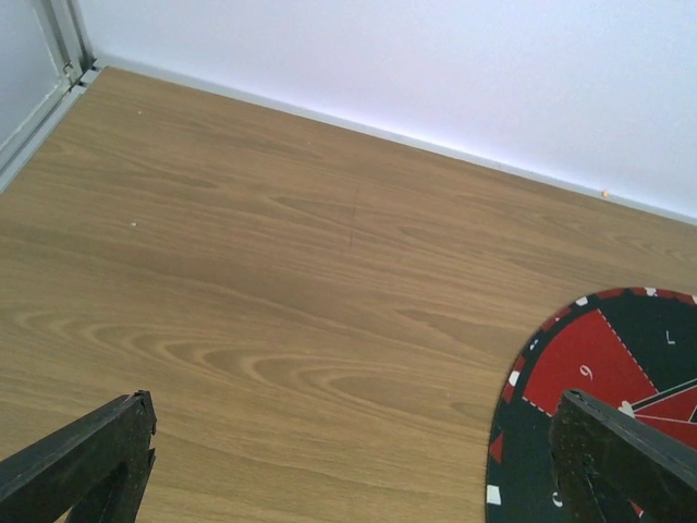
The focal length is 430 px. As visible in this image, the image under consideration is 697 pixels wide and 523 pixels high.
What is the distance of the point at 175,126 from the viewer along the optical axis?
427mm

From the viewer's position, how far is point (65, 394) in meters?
0.278

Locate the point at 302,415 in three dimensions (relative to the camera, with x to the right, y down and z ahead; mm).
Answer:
(-32, 107, 304)

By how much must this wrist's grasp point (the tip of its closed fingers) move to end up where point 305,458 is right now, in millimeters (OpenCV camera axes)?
(-29, 97, 195)

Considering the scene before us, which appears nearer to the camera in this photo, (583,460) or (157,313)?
(583,460)

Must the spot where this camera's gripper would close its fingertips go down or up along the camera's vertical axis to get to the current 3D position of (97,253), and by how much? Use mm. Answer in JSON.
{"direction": "up", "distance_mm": 44}

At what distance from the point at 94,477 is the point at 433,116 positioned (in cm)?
49.1

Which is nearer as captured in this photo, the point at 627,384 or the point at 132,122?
the point at 627,384

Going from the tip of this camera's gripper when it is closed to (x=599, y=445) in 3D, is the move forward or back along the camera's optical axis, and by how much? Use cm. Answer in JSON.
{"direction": "back", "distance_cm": 2.0}

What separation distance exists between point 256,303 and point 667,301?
1.386ft

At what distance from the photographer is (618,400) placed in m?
0.367

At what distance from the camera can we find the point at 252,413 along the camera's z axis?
298mm

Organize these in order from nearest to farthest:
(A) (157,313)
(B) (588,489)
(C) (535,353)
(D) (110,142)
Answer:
(B) (588,489), (A) (157,313), (C) (535,353), (D) (110,142)

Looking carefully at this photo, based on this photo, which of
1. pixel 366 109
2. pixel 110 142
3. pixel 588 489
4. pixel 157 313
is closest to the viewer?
pixel 588 489

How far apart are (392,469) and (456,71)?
385mm

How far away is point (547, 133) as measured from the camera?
491 mm

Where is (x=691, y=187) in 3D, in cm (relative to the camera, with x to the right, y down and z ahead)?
(42.5, -9.7, 52.2)

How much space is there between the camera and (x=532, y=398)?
0.349 metres

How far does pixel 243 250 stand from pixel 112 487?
0.294m

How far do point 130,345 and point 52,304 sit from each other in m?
0.066

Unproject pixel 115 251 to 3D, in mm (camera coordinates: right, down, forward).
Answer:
(-185, -12, 340)

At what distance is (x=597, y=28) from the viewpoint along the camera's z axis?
389 millimetres

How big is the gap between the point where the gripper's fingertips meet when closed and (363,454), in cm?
22.7

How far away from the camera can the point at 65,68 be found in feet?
1.526

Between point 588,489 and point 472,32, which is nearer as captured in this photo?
point 588,489

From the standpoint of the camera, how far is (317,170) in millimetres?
437

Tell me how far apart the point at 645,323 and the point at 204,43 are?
54.1cm
